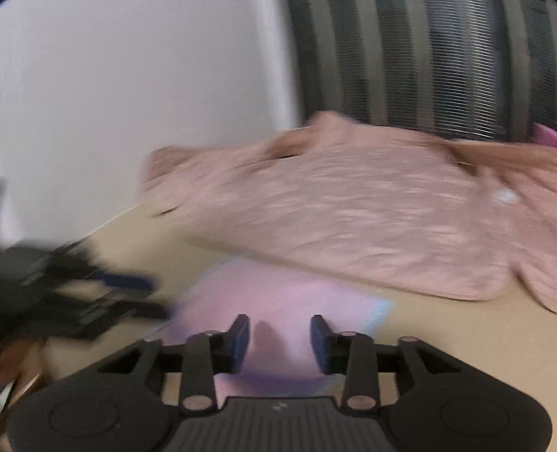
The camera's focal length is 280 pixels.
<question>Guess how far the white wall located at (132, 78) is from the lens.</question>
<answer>Around 525 millimeters</answer>
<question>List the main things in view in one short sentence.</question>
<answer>There are pinkish cloths on a tan table, a black gripper at the bottom, a dark mechanical arm on the left, a white wall and a dark panel with vertical bars.</answer>
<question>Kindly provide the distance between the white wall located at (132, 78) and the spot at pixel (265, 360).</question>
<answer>Around 657 millimeters</answer>
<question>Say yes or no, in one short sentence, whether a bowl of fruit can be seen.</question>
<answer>No, there is no bowl of fruit in view.</answer>
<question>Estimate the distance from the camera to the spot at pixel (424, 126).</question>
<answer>Around 657 millimeters</answer>
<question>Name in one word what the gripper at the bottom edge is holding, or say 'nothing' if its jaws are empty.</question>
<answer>Nothing</answer>
